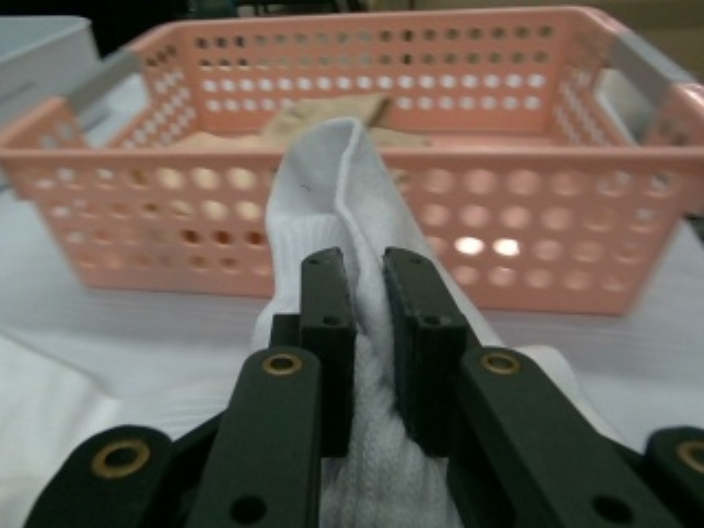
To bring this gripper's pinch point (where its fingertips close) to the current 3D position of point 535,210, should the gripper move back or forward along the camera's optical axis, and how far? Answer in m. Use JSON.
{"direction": "forward", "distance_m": 0.068}

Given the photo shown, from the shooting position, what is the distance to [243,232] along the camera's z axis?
203mm

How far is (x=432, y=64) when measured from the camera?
1.112 ft

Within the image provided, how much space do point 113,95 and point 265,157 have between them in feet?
1.242

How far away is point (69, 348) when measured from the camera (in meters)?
0.210

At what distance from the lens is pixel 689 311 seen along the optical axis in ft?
0.710

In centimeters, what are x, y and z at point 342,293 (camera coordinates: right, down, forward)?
(-0.2, 0.5, 8.5)

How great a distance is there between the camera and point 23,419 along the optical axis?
18.2 cm

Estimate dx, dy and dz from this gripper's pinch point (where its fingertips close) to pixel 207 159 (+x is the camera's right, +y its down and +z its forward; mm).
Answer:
(-57, -46, 66)

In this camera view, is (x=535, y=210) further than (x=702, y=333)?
No

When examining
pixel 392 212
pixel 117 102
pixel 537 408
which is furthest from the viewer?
pixel 117 102

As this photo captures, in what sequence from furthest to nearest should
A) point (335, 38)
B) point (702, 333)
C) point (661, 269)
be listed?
point (335, 38) > point (661, 269) > point (702, 333)

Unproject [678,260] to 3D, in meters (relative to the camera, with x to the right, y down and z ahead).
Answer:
(0.159, -0.002, 0.242)

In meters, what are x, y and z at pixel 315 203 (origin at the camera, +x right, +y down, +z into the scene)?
(-0.011, -0.017, 0.136)

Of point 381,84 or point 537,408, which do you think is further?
point 381,84

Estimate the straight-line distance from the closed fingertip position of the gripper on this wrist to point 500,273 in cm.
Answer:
10.9

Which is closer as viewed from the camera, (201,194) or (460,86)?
(201,194)

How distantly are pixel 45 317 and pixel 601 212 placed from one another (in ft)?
0.824

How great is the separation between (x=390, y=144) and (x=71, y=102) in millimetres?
176

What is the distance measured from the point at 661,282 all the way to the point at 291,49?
27.3 centimetres

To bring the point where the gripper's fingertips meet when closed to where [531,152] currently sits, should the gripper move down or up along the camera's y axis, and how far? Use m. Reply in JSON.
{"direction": "up", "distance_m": 0.044}

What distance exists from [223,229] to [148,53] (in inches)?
7.17

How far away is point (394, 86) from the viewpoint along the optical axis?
350mm

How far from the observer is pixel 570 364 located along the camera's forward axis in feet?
0.642

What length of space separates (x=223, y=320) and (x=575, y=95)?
253 millimetres

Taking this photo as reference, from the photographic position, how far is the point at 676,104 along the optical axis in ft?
0.650

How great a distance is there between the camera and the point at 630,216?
17.9cm
